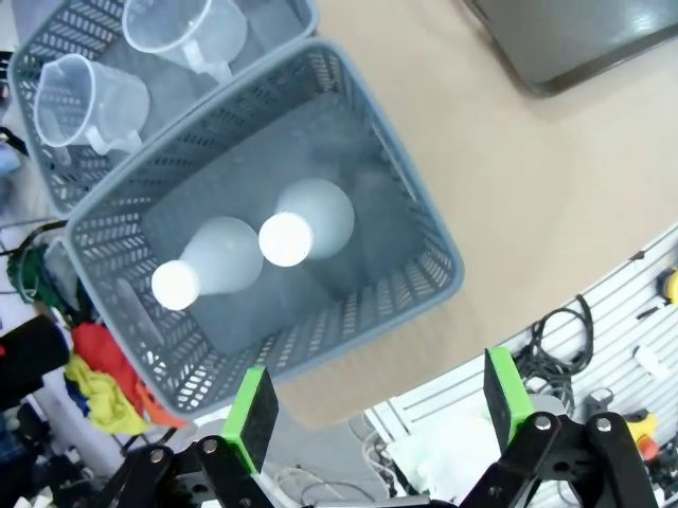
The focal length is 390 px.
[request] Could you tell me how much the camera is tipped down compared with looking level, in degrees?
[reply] 77
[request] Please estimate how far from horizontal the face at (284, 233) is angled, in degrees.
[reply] 12
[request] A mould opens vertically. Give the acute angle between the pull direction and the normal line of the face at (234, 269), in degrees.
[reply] 84
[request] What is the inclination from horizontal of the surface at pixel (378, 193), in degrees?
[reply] 2
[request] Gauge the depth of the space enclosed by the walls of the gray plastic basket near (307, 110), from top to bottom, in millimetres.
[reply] 123
